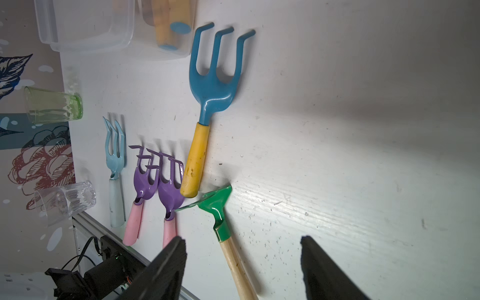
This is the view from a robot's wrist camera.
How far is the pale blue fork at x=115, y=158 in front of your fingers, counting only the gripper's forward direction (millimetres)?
About 238 mm along the axis.
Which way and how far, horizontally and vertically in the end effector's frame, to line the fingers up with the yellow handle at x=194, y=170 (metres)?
Aligning the claw with the yellow handle at x=194, y=170 in the end effector's frame takes 0.062 m to the left and 0.037 m down.
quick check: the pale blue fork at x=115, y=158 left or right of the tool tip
It's left for the pale blue fork at x=115, y=158.
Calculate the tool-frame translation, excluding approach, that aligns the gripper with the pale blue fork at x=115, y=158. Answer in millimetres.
The gripper should go 258 mm to the left and 85 mm down.
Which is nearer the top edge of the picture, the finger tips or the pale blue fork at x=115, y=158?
The pale blue fork at x=115, y=158 is nearer the top of the picture than the finger tips.
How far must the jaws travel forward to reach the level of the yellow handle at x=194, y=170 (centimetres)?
12.7 cm forward.
